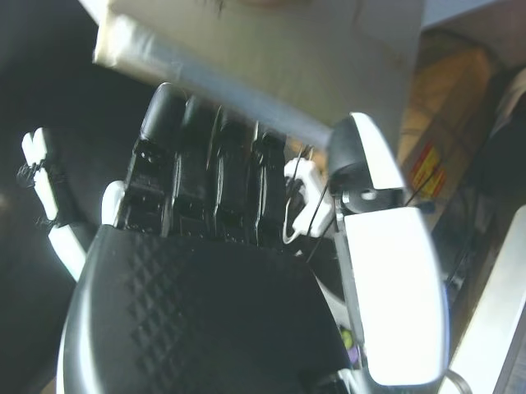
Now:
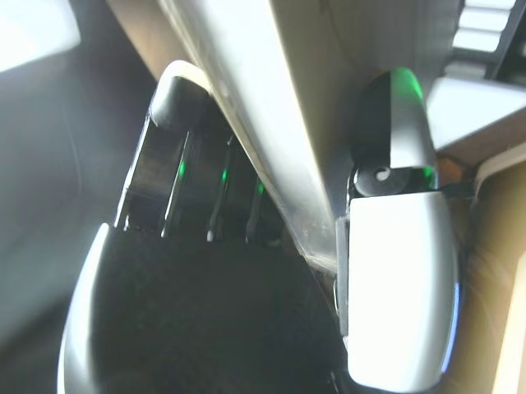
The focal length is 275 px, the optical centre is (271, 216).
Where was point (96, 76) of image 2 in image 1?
out of view
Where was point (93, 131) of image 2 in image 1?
out of view
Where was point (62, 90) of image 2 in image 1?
out of view
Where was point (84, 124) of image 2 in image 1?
out of view
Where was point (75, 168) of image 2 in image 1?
out of view
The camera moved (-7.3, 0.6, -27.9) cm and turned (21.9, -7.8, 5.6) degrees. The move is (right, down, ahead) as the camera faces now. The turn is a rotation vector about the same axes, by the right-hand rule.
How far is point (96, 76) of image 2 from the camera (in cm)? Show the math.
Same point in image 1: out of view, so can't triangulate
Depth ≈ 67.2 cm
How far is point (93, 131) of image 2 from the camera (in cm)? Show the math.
Same point in image 1: out of view, so can't triangulate
Depth ≈ 72.9 cm
